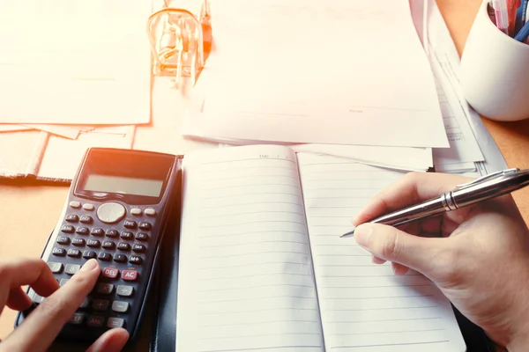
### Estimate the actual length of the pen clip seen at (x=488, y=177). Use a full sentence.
At its longest, the pen clip seen at (x=488, y=177) measures roughly 4.3 centimeters.

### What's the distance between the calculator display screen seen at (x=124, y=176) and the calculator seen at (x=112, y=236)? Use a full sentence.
The 3D distance between the calculator display screen seen at (x=124, y=176) and the calculator seen at (x=112, y=236) comes to 5.5 centimeters.

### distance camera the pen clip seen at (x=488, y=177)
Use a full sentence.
The camera is separated from the pen clip seen at (x=488, y=177) by 45.3 centimeters.

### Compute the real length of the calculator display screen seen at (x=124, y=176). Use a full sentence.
Taking its longest dimension, the calculator display screen seen at (x=124, y=176) measures about 6.8 centimeters.

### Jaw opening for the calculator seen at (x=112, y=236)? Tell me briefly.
The width of the calculator seen at (x=112, y=236) is 7.3 centimeters.

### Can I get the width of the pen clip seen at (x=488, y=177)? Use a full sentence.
The real width of the pen clip seen at (x=488, y=177) is roughly 0.4 centimeters.

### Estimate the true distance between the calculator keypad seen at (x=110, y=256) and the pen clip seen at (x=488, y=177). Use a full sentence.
In the real scene, the calculator keypad seen at (x=110, y=256) and the pen clip seen at (x=488, y=177) are separated by 26.0 centimeters, point to point.

